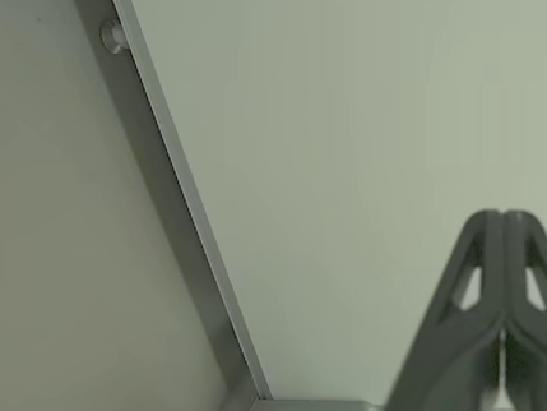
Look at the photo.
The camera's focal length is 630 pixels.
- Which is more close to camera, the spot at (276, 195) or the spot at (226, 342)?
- the spot at (276, 195)
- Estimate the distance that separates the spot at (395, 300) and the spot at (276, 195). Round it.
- 20 cm
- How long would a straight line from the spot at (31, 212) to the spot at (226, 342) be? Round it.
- 42 cm
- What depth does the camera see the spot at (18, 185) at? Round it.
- 69 cm
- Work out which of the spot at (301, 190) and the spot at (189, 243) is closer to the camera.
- the spot at (301, 190)
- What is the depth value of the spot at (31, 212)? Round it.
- 71 cm
